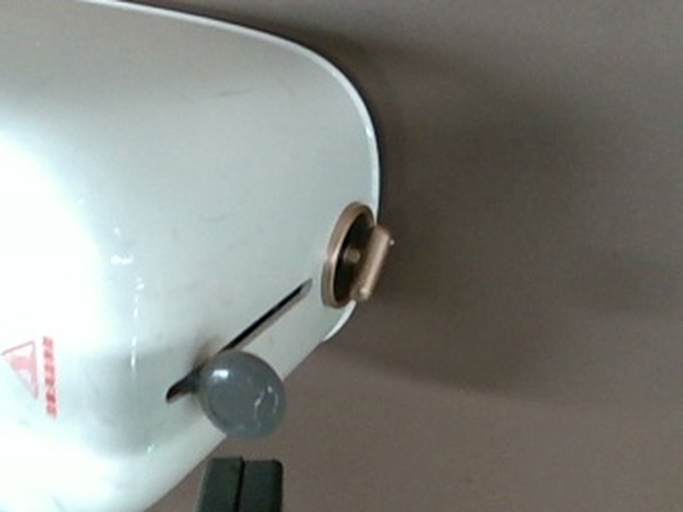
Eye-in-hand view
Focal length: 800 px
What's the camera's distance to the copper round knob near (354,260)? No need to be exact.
Around 29 cm
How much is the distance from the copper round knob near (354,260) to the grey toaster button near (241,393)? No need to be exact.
Around 10 cm
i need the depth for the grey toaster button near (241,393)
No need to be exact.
Around 20 cm
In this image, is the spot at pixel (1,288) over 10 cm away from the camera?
Yep
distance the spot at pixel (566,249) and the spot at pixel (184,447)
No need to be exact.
Around 16 cm
